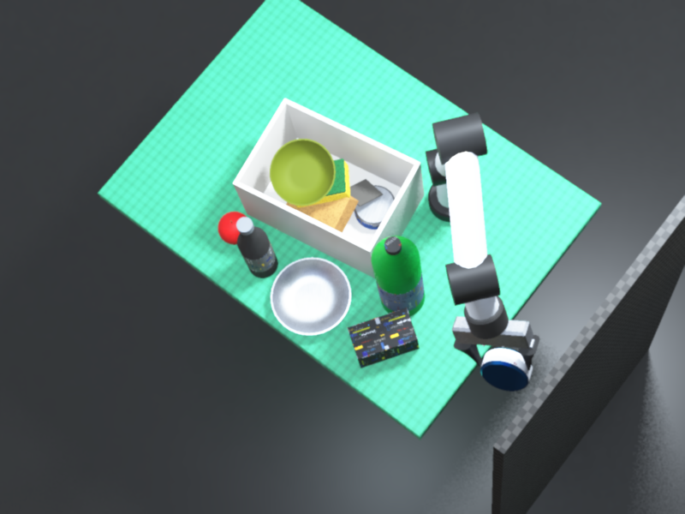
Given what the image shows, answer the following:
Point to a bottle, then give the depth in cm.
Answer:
[256,249], 263.9 cm

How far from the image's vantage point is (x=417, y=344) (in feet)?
8.77

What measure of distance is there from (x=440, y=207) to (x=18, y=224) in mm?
1367

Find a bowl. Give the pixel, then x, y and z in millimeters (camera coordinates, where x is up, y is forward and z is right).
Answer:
(311, 295), at (-77, 2756, -62)

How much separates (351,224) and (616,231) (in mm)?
951

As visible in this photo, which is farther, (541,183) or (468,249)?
(541,183)

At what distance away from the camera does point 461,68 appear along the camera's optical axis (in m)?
3.66

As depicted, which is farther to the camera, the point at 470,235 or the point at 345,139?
the point at 345,139

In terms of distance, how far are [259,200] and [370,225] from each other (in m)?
0.23

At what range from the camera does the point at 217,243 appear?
281.5 centimetres

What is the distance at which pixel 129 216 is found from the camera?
9.360 ft

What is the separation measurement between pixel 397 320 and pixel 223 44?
53.81 inches

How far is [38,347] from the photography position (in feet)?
11.58

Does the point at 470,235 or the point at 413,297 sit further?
the point at 413,297

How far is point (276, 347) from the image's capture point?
3.47 m

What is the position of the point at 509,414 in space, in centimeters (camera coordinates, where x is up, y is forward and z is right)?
(-37.8, 335.8, 40.3)

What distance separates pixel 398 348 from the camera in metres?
2.65

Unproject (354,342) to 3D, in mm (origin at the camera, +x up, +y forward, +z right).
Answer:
(-162, 2648, 22)

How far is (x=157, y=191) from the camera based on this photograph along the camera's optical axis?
2.87 m
